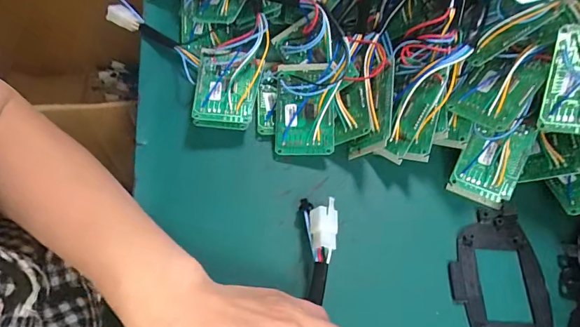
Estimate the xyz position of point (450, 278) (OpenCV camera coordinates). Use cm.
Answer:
(12.1, 8.6, 29.6)

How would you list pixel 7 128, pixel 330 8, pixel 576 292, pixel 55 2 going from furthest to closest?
pixel 55 2 > pixel 330 8 > pixel 576 292 > pixel 7 128

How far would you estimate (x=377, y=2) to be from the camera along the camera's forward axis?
13.58 inches

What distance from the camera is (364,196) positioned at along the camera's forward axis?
1.059ft

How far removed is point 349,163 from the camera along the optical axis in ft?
1.083

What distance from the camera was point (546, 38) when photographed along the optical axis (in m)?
0.296

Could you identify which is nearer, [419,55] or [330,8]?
[419,55]

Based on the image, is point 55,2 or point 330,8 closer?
point 330,8

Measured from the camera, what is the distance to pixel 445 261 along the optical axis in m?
0.301

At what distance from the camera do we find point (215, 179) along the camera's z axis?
32.8 centimetres

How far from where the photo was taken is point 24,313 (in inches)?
9.43

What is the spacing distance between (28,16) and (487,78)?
4.008 ft

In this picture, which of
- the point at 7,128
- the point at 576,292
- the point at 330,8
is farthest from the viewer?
the point at 330,8

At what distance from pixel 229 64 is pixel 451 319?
0.877ft

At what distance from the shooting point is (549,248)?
30.8 cm

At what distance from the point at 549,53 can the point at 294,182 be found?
0.700ft

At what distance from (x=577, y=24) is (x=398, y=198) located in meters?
0.177

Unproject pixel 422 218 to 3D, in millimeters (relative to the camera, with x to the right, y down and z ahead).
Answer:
(107, 44, 317)

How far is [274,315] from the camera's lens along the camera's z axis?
0.216 m

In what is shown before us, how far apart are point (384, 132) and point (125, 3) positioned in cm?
28.6

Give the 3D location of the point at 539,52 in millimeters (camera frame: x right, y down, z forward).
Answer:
(186, -83, 295)

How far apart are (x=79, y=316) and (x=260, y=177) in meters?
0.172

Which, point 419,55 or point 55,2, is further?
point 55,2
